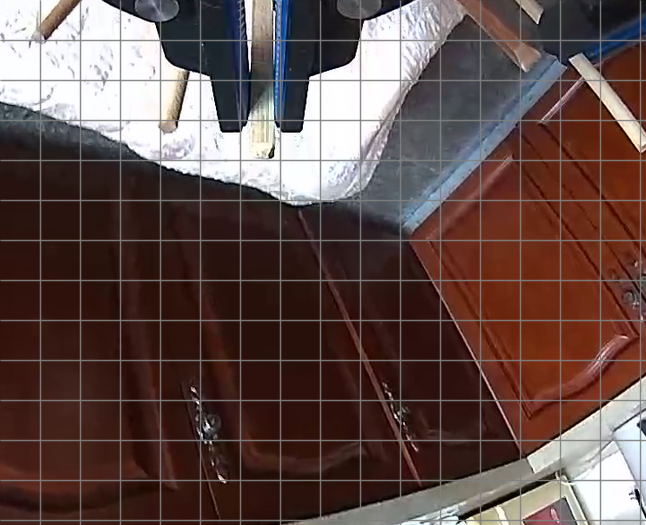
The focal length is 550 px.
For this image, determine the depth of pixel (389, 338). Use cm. 113.1
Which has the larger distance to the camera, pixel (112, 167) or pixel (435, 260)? pixel (435, 260)
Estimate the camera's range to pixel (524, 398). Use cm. 118.6
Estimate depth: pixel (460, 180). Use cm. 143.8
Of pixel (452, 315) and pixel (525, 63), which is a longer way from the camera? pixel (452, 315)
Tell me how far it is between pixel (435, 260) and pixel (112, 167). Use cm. 86.1
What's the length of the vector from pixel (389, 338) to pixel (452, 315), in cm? 31.4
